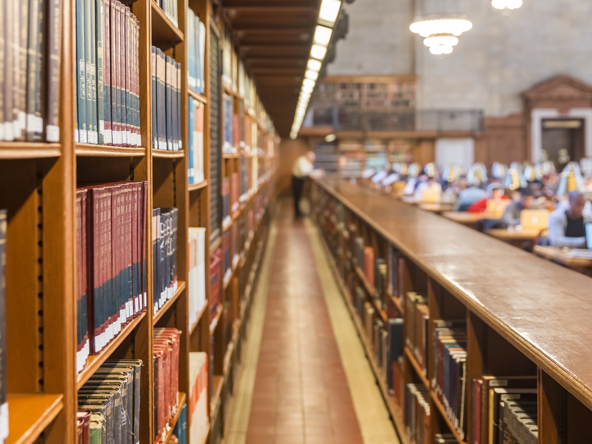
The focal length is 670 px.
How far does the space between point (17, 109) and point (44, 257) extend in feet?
0.87

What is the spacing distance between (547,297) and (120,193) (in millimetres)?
1295

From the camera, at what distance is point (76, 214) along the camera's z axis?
112cm

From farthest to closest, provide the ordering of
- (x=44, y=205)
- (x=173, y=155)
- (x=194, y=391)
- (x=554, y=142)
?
(x=554, y=142) > (x=194, y=391) > (x=173, y=155) > (x=44, y=205)

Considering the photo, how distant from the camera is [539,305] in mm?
1895

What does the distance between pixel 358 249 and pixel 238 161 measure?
1.57m

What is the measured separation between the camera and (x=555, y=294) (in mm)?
2038

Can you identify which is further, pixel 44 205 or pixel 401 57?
pixel 401 57

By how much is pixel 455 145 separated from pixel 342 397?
1724cm

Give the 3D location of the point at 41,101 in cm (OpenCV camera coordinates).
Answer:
(-37, -17, 94)

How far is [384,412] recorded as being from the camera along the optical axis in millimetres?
3930

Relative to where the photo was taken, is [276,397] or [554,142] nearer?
[276,397]

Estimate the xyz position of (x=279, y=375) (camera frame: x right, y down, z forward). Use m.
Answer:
(-0.11, 1.05, 4.55)

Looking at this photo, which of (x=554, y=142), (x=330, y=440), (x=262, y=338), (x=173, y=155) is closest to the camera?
(x=173, y=155)

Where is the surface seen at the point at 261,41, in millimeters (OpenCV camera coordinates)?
(-250, -1296, 4747)

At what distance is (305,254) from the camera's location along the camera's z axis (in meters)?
10.00

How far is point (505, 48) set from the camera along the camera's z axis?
2061cm

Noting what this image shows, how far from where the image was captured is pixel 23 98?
0.88 m

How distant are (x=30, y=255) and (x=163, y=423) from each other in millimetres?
1035

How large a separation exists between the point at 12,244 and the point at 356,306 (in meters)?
4.98

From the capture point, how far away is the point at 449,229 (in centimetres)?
399

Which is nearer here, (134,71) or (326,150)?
(134,71)

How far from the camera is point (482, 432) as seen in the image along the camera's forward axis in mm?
2000
